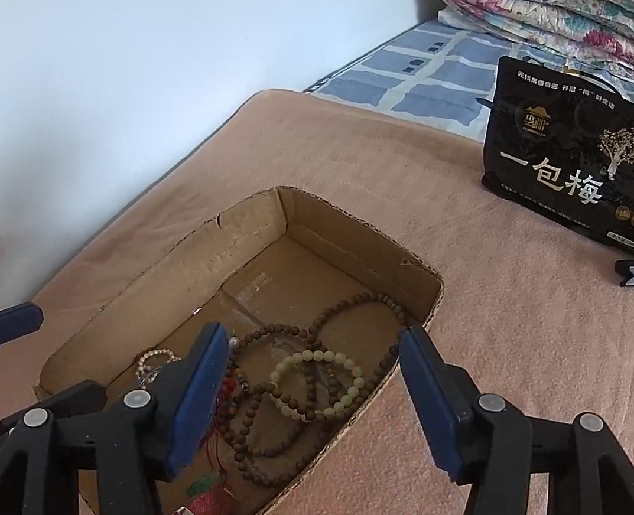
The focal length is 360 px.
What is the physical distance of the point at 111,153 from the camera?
366mm

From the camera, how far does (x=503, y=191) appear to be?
0.353 meters

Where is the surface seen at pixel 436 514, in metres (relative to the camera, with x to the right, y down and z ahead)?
(0.077, 0.166, 0.181)

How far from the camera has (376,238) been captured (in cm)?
25.4

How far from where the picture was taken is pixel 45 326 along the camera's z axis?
295 millimetres

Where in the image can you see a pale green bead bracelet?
[316,385]

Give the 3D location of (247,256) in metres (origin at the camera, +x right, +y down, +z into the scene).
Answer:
(-0.061, 0.000, 0.317)

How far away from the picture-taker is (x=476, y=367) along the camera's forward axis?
0.244 meters

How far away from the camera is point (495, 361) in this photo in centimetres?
24.5

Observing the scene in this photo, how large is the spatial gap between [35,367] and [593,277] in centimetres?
54.5

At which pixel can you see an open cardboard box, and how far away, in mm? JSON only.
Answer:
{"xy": [165, 273], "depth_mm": 262}

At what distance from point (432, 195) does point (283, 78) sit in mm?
344

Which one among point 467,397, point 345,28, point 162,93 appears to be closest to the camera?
point 467,397

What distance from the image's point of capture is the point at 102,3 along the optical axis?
0.263 metres

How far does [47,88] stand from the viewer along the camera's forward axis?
0.264 metres

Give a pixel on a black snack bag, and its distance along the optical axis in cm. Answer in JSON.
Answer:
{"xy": [597, 166], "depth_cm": 25.5}

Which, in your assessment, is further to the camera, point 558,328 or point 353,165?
point 353,165

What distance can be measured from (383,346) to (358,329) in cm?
2.3

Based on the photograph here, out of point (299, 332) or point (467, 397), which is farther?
point (299, 332)

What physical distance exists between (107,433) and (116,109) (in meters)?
0.395
